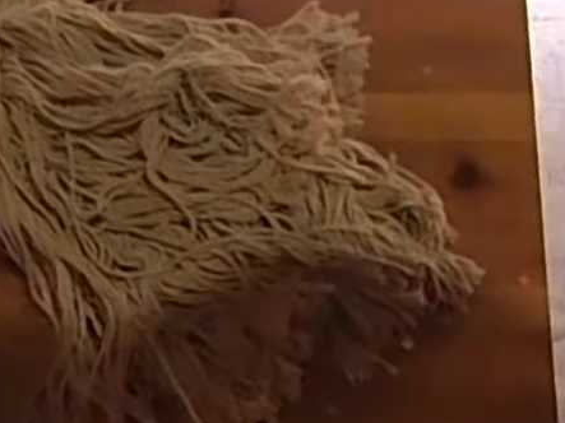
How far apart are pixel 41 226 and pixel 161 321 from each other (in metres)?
0.071

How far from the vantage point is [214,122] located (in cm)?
43.4

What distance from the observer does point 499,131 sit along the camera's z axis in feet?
1.682

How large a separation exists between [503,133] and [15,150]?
25.0 cm

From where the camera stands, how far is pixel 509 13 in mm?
575

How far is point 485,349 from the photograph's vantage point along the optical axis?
1.417 ft

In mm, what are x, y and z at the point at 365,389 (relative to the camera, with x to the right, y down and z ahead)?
(36, 77, 420)

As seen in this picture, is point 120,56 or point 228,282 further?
point 120,56

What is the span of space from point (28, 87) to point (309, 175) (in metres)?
0.140

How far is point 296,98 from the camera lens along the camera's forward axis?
43.6 centimetres

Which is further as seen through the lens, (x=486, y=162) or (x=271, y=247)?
(x=486, y=162)

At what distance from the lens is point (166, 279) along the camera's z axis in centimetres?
42.8

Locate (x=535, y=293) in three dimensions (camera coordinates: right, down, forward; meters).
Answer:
(0.117, 0.038, 0.451)

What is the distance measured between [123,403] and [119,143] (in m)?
0.117

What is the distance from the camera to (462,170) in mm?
492

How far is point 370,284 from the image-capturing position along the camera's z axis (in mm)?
425

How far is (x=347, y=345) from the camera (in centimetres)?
43.3

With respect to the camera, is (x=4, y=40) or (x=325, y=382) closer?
(x=325, y=382)

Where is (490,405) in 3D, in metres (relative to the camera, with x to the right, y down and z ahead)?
(0.088, 0.083, 0.415)

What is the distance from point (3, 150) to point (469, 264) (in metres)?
0.224

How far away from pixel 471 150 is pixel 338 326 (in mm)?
130
